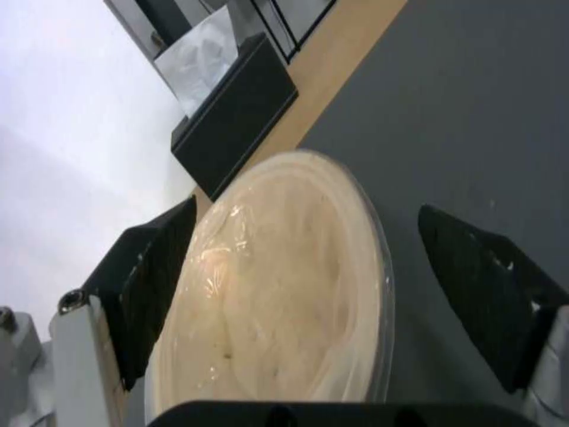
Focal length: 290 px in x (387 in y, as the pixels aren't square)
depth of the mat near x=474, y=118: 20.7 cm.
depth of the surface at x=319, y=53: 50.8 cm.
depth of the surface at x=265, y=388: 17.6 cm.
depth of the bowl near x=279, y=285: 20.9 cm.
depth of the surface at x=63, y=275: 57.1 cm.
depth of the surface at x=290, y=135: 40.7 cm.
